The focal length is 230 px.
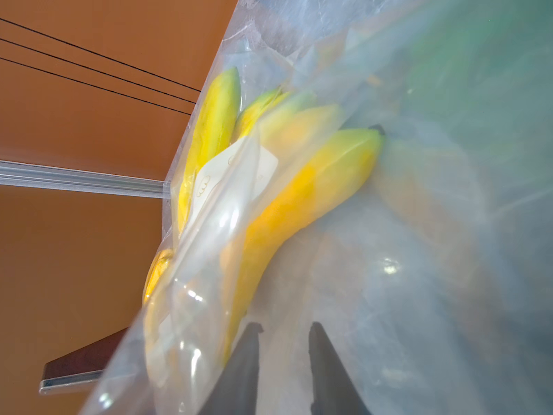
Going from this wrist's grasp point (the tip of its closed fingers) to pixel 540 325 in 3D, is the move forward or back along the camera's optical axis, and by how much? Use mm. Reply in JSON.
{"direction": "back", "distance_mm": 18}

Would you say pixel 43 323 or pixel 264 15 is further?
pixel 43 323

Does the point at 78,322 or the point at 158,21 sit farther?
the point at 78,322

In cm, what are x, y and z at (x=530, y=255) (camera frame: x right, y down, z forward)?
(9.2, 1.6, 8.1)

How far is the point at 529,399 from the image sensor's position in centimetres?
8.0

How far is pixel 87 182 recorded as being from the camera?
0.70m

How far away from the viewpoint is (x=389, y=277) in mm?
124

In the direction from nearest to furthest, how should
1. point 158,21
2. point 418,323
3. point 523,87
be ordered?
point 523,87 < point 418,323 < point 158,21

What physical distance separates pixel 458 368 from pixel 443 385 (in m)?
0.01

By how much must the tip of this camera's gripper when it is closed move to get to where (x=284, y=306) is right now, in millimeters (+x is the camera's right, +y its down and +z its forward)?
(3, 29, 101)

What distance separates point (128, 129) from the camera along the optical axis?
22.71 inches

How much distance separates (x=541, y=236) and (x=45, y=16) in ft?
1.95

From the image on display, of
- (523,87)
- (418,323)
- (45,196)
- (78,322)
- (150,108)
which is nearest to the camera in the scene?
(523,87)

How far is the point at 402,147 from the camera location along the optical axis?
122mm

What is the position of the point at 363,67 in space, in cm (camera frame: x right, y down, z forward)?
(5.6, -8.5, 14.7)

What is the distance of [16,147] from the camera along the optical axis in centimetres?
56.8

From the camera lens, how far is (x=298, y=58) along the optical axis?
0.677 feet

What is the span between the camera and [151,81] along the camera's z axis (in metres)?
0.47

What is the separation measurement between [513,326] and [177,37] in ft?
1.73

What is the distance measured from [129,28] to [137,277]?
577 millimetres

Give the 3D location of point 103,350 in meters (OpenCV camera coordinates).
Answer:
(-0.324, 0.251, 0.453)

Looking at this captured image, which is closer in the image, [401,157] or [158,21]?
[401,157]

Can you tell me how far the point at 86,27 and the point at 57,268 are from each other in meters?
0.54

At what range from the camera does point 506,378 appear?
85mm

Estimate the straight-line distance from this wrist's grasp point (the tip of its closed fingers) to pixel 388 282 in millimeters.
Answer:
64

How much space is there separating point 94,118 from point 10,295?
42.4 centimetres

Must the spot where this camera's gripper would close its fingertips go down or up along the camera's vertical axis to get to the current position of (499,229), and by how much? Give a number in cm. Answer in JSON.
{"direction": "up", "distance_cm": 4.1}
